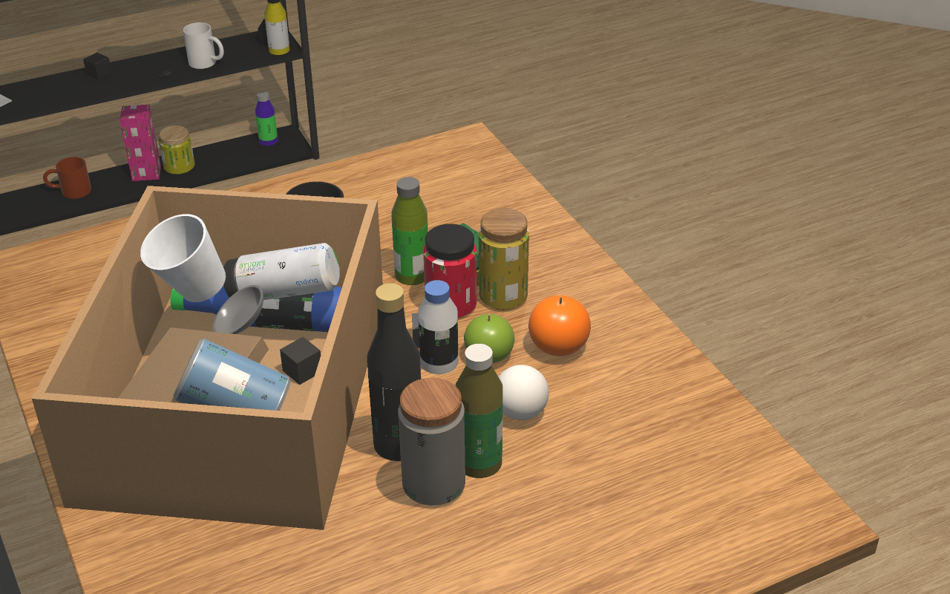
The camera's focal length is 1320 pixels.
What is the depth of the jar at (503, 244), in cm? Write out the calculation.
Actual span: about 13.6 cm
Endpoints: (503, 208), (503, 309)
Span in the image = 309 - 208 = 101 px
Depth = focal length * actual span / span in the image = 1320 * 13.6 / 101 = 177.7 cm
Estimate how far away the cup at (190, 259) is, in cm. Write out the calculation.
Actual span: about 11.0 cm
Endpoints: (156, 225), (220, 289)
Span in the image = sqrt((220 - 156)^2 + (289 - 225)^2) = 91 px
Depth = focal length * actual span / span in the image = 1320 * 11.0 / 91 = 159.6 cm
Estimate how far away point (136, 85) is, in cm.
310.6
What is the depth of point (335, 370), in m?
1.482
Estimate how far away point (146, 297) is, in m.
1.699
